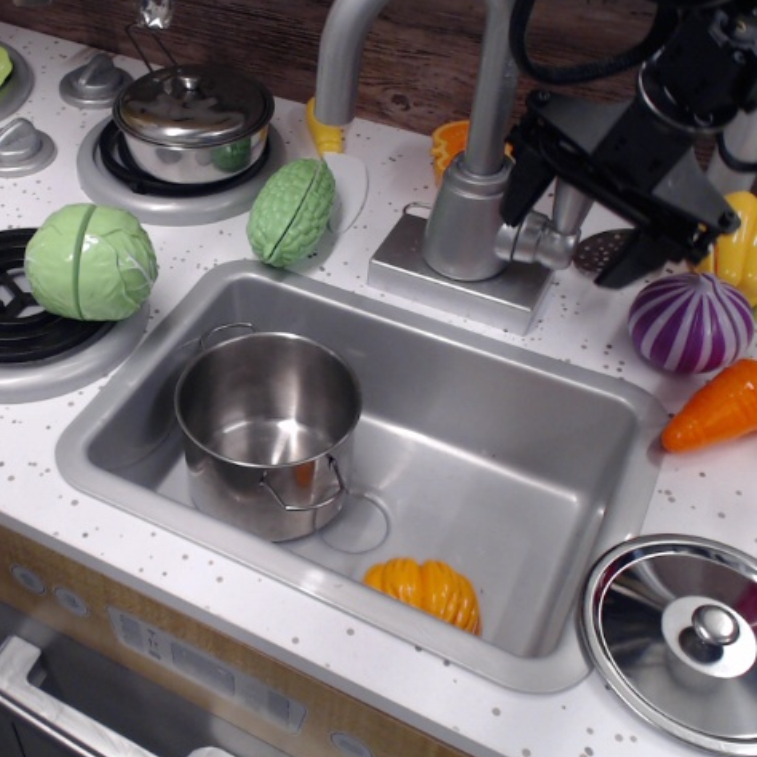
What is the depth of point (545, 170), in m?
0.430
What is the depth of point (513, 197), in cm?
45.0
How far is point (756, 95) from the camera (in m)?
0.343
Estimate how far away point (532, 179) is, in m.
0.434
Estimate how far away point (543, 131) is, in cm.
42.3
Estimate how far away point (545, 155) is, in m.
0.427
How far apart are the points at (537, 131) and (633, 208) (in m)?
0.054
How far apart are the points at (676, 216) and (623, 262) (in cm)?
3.2
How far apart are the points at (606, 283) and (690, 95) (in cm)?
11.7
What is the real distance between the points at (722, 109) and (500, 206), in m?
0.113
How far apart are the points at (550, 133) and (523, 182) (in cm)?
2.5
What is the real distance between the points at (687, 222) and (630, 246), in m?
0.034
